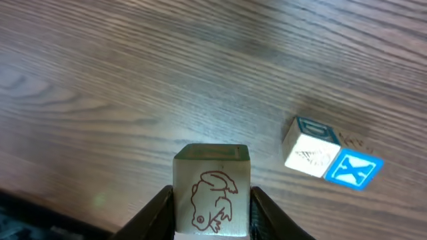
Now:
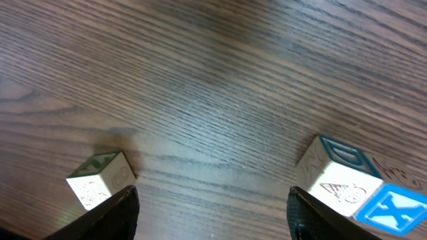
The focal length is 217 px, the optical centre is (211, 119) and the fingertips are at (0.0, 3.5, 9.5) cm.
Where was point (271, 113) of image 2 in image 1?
[259, 102]
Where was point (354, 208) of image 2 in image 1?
[323, 169]
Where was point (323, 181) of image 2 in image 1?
[297, 150]
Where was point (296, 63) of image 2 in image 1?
[274, 63]
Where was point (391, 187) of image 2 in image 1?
[347, 151]
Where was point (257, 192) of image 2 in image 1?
[254, 166]
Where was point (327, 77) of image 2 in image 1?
[298, 72]
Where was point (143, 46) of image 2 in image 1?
[159, 55]
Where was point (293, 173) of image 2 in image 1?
[280, 148]
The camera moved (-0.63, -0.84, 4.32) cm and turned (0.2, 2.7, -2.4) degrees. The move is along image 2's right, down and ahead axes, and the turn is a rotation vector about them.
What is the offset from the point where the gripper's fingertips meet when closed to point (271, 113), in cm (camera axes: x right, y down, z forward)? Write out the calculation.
Match in image 1: (259, 102)
Lens distortion: small
Without the rotation = (259, 102) rotated by (-0.2, -2.7, 2.4) degrees = (249, 105)
Parallax in x = 249 − 271 = -22 px
Pixels from centre = 249 − 211 = 38 px
Depth = (focal length × move right − pixels from centre × move ahead) / parallax = (217 × (-0.63) − 38 × 4.32) / (-22) = (-136.71 − 164.16) / (-22) = -300.87 / (-22) = 13.7 cm
Right of the camera = (x − centre x) × depth / focal length = (271 − 211) × 13.7 / 217 = 3.8 cm
Down from the camera = (y − centre y) × depth / focal length = (113 − 119) × 13.7 / 217 = -0.4 cm
From the fingertips = (right, down, depth) − fingertips = (3.8, -0.4, 13.7) − (0.0, 3.5, 9.5) = (3.8, -3.9, 4.2) cm
Would the fingertips close on that exact spot? no
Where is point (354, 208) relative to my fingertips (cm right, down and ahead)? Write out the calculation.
Match in image 1: (323, 169)
Lens distortion: small
Without the rotation = (323, 169) rotated by (-0.2, -2.7, 2.4) degrees = (308, 173)
Parallax in x = 308 − 354 = -46 px
Pixels from centre = 308 − 211 = 97 px
Depth = (focal length × move right − pixels from centre × move ahead) / parallax = (217 × (-0.63) − 97 × 4.32) / (-46) = (-136.71 − 419.04) / (-46) = -555.75 / (-46) = 12.1 cm
Right of the camera = (x − centre x) × depth / focal length = (354 − 211) × 12.1 / 217 = 8.0 cm
Down from the camera = (y − centre y) × depth / focal length = (208 − 119) × 12.1 / 217 = 5.0 cm
From the fingertips = (right, down, depth) − fingertips = (8.0, 5.0, 12.1) − (0.0, 3.5, 9.5) = (8.0, 1.5, 2.6) cm
Would the fingertips close on that exact spot? no
